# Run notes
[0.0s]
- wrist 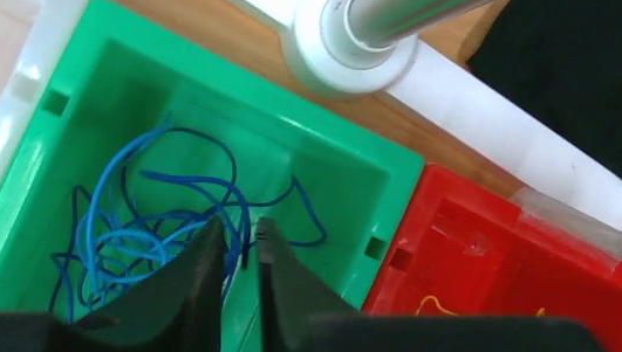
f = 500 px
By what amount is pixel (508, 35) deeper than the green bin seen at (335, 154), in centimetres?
7.5
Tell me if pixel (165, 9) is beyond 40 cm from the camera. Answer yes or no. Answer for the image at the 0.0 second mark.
no
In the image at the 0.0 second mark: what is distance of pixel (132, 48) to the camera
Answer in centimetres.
14.7
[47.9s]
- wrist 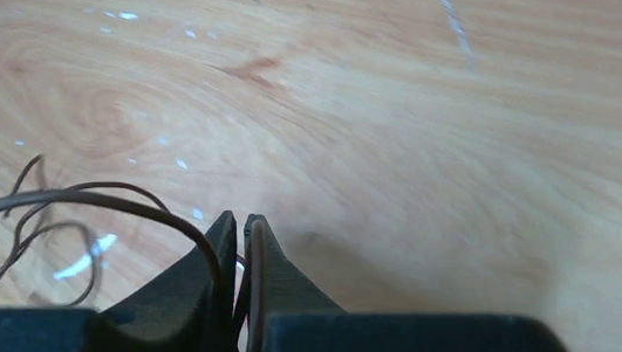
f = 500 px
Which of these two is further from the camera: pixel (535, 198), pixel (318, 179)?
pixel (318, 179)
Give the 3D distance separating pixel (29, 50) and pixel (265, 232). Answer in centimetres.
18.4
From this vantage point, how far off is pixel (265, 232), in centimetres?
12.7
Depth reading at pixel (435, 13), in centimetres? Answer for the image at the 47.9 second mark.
16.3
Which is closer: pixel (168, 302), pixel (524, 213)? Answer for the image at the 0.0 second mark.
pixel (168, 302)
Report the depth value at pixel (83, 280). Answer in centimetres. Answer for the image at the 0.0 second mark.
21.3
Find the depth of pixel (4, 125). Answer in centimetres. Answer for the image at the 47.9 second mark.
23.0
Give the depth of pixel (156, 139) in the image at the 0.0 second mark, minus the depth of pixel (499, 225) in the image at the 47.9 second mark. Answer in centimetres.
7.7
